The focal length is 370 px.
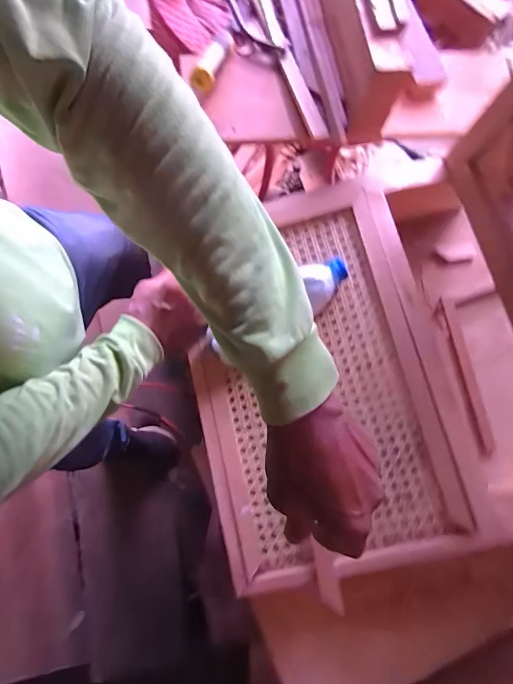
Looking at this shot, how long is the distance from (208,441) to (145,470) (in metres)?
0.934

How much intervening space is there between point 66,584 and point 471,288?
1.498 meters

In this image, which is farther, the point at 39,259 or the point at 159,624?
the point at 159,624

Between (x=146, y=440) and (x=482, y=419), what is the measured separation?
1.007m

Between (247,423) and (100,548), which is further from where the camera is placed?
(100,548)

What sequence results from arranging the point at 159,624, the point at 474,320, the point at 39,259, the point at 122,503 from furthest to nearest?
1. the point at 122,503
2. the point at 159,624
3. the point at 474,320
4. the point at 39,259

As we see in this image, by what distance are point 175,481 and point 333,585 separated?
94.5 cm

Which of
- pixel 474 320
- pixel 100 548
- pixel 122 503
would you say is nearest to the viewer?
pixel 474 320

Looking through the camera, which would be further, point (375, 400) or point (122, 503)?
point (122, 503)

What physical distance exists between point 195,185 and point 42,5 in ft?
0.318

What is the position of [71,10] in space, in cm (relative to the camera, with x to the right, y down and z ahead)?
(-8.5, -15.3, 17.0)

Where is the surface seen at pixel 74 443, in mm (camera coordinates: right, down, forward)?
(-186, 103, 377)

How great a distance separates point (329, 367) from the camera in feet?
0.817

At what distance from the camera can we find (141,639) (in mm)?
1096

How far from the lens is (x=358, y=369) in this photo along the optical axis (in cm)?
46.6

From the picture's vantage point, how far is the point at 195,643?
1.075 meters

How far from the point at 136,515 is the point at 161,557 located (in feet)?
0.689

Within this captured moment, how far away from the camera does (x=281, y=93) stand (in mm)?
525

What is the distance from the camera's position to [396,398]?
45.1 centimetres

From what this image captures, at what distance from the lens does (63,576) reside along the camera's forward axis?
1.272m

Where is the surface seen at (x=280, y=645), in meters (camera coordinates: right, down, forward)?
(0.028, 0.362, 0.440)

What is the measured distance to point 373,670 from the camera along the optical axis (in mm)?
439

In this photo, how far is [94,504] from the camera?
1.481 metres
